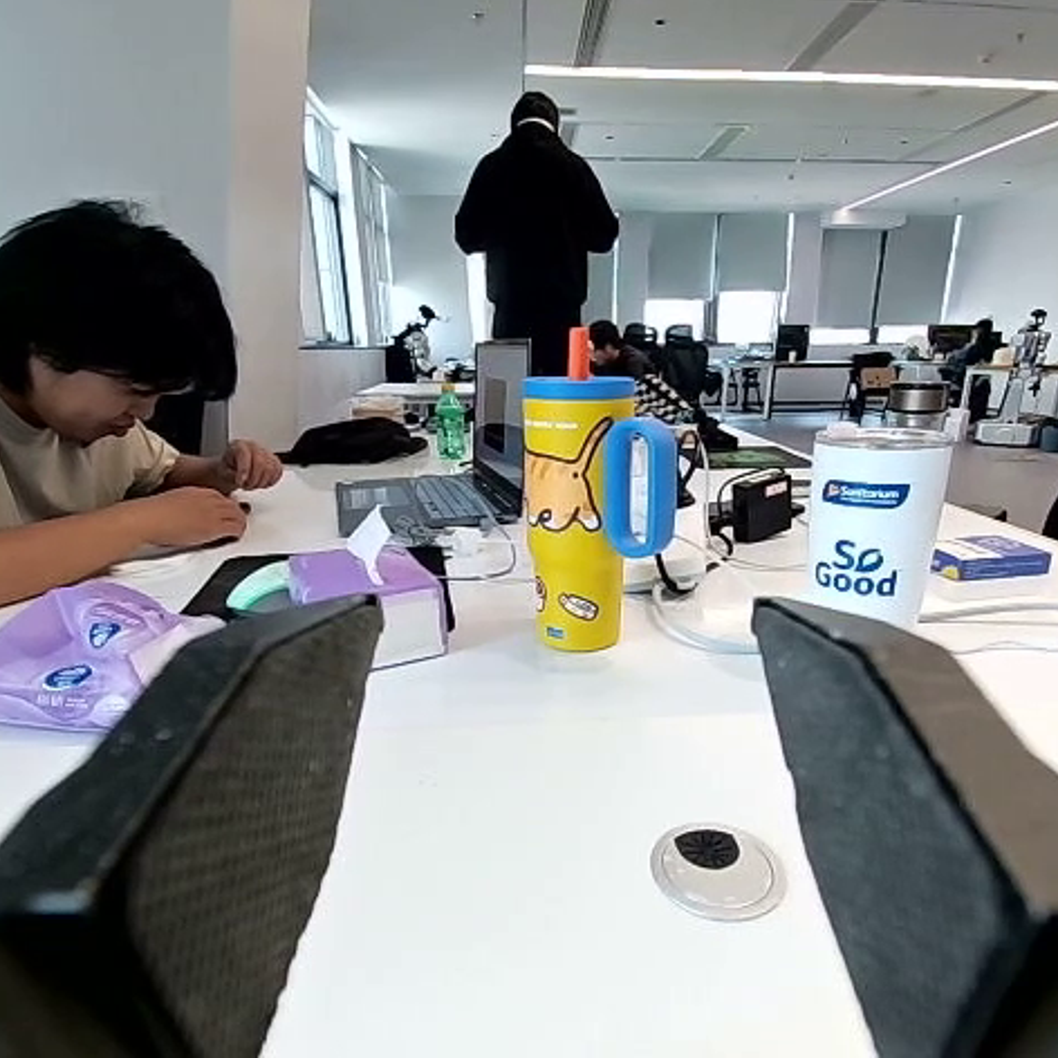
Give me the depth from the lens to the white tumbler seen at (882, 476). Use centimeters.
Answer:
44.2 centimeters
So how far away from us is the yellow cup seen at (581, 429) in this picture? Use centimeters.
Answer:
48.5 centimeters
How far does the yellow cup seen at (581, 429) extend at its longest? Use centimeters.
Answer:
20.7 centimeters
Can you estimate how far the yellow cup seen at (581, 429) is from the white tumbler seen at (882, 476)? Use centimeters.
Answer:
20.2 centimeters
